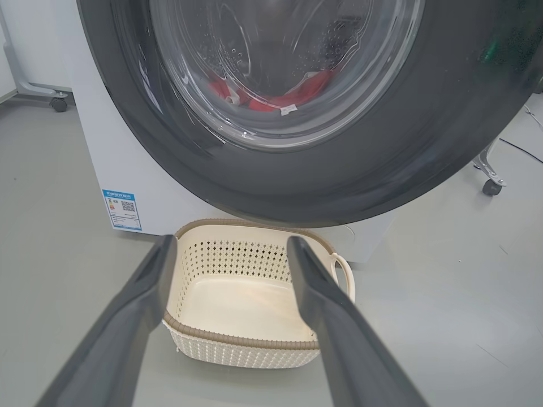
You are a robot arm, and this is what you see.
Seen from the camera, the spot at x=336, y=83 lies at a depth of 429 millimetres.
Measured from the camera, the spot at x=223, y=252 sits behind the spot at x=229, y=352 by 177 millimetres.
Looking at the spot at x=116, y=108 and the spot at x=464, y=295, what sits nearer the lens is the spot at x=116, y=108.
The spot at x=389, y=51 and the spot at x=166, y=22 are 299 millimetres apart.
